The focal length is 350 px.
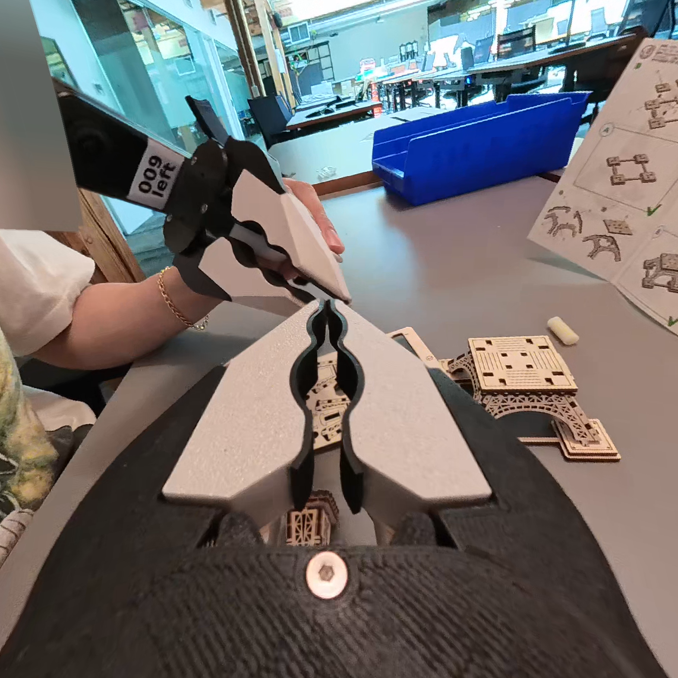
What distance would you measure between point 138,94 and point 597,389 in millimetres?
5999

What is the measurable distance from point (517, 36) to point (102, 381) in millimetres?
5699

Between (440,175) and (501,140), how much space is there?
0.327ft

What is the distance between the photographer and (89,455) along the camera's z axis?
26.5 cm

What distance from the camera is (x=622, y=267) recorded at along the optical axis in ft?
0.995

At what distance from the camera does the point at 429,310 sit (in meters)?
0.332

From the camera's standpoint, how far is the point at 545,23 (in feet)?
13.956

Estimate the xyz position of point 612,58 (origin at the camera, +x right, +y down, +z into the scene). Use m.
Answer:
(2.044, -2.113, 2.649)

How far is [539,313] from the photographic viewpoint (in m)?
0.298

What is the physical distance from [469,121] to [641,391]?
680 millimetres

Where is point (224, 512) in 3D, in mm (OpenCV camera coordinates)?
(-21, 31, 62)

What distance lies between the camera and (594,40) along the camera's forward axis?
9.028ft

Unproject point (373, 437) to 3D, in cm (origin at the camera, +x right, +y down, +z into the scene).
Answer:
(0.7, 2.1, 7.6)

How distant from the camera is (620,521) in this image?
0.168 meters

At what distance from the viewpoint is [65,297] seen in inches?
13.07

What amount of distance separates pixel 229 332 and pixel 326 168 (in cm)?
62.4

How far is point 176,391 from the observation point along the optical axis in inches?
12.00

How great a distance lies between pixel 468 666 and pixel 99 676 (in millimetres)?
44
